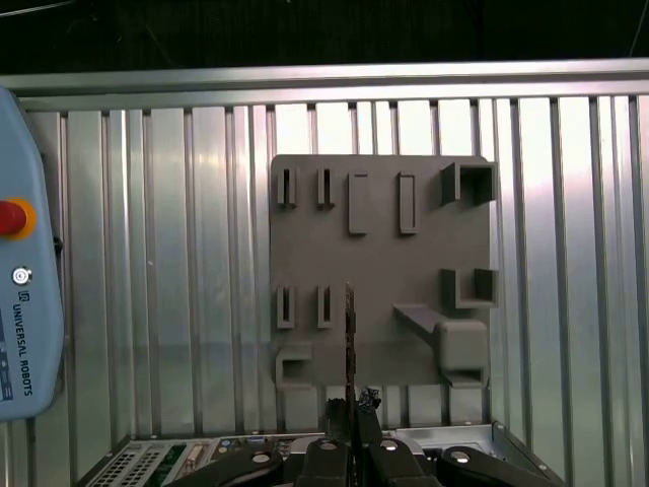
Q: Of the point at (604, 18) and the plate at (406, 255), which is a longer way from the camera?
A: The more distant is the point at (604, 18).
Q: Find the depth of the point at (369, 162).
A: It's about 37.7 centimeters away.
Q: From where the camera sits, does the point at (331, 49) lie nearer than the point at (187, 439)? (Y/N)
A: N
Q: How far would I have to move to get from the point at (18, 48) to the plate at (406, 255) in a straight line?
A: Just about 136.6 centimeters.
Q: Does the point at (607, 116) appear closer to the camera than the point at (18, 48) in this picture? (Y/N)
A: Y
Q: Depth of the point at (112, 52) from the viewer?
A: Roughly 116.4 centimeters.
Q: Please compute the straight-line distance between the point at (369, 162) and the point at (331, 49).
A: That's roughly 95.1 centimeters.
